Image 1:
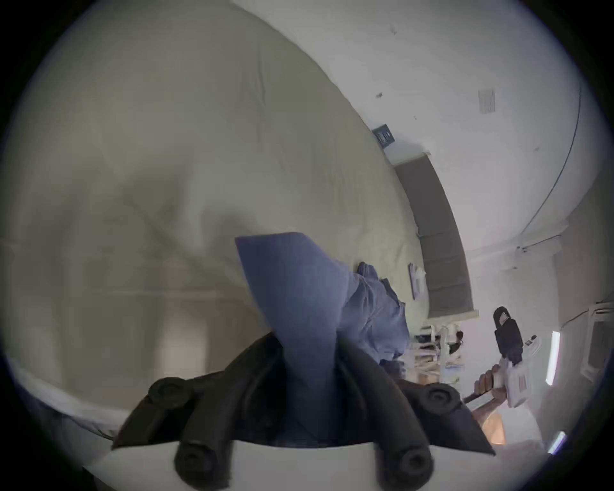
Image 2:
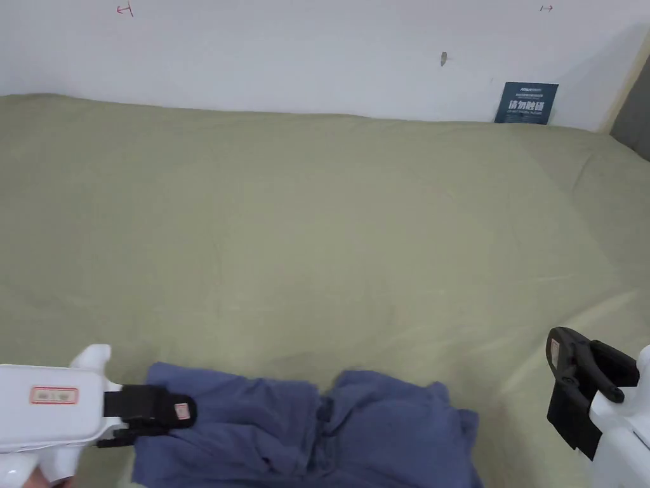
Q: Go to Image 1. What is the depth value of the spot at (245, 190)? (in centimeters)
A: 17
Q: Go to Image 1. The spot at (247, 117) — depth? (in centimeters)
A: 18
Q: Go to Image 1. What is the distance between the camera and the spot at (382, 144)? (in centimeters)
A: 114
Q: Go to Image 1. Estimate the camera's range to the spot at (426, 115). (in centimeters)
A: 83
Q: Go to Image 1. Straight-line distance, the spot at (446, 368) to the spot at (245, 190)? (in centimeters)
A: 127
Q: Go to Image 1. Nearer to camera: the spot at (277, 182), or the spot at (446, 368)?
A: spot at (277, 182)
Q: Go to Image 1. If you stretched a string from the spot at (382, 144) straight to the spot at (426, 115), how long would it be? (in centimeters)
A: 41
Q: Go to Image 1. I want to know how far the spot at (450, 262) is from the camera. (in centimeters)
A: 83
